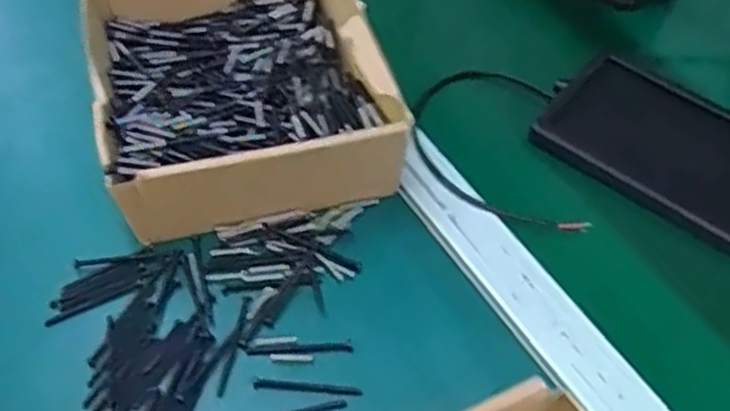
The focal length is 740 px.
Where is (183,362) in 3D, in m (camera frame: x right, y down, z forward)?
(-0.104, 0.090, 0.416)

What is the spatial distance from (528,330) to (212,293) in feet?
0.63

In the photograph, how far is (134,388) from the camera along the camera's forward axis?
0.40m

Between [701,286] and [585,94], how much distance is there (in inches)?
7.76

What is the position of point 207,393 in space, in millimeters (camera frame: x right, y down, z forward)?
(-89, 106, 408)

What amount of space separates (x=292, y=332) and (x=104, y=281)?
0.397 ft

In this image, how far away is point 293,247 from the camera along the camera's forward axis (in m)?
0.46

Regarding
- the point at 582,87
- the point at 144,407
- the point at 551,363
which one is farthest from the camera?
the point at 582,87

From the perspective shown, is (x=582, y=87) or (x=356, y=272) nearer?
(x=356, y=272)

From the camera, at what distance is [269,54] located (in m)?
0.54

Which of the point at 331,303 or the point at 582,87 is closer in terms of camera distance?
the point at 331,303

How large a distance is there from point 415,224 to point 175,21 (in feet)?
0.82

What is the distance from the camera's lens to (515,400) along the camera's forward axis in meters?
0.35

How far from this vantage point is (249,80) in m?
0.53

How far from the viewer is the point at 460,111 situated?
596 mm

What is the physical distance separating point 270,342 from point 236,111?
0.16m

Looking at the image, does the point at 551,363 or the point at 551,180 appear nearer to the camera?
the point at 551,363

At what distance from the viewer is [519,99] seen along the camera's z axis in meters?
0.60

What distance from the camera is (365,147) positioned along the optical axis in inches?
17.80

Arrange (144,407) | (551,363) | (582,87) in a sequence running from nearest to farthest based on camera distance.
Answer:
(144,407) < (551,363) < (582,87)

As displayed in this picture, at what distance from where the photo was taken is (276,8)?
1.862 ft

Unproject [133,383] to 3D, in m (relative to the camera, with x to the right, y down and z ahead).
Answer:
(-0.131, 0.101, 0.406)

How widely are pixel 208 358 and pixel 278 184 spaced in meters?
0.11
